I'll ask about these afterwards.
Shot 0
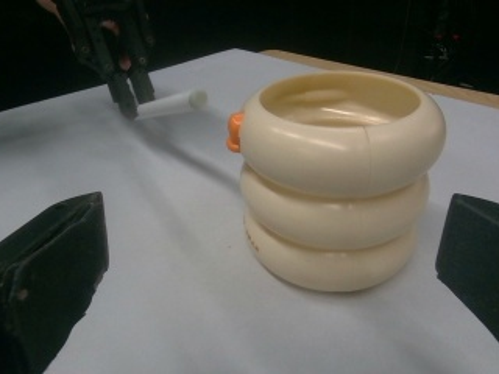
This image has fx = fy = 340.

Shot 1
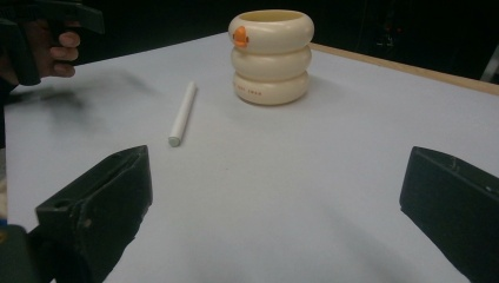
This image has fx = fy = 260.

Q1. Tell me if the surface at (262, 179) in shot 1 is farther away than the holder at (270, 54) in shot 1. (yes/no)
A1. no

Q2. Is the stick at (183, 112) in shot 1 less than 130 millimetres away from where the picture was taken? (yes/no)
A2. no

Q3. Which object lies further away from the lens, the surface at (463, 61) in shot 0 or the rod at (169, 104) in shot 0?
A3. the surface at (463, 61) in shot 0

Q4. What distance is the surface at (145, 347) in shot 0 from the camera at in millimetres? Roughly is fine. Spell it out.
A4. one hundred seventy-three millimetres

